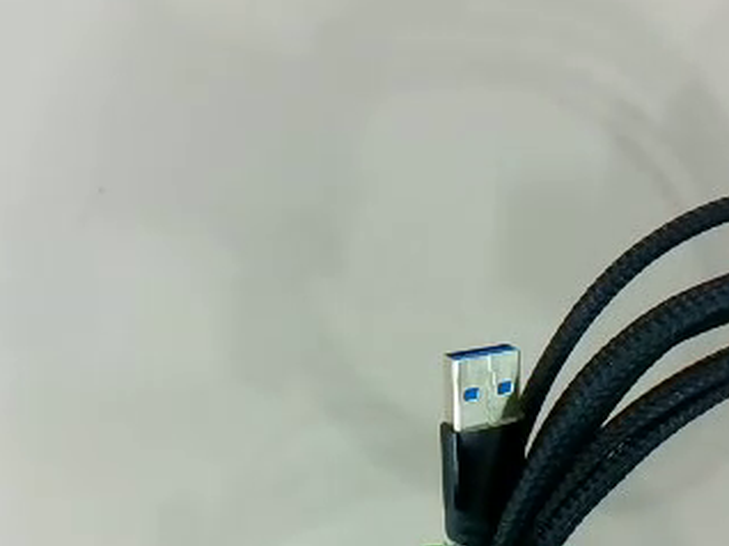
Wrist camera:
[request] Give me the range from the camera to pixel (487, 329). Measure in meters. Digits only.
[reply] 0.253
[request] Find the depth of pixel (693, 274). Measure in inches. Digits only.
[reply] 9.5
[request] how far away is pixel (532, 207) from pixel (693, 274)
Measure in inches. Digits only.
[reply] 2.1
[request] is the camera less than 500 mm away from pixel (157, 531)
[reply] Yes.
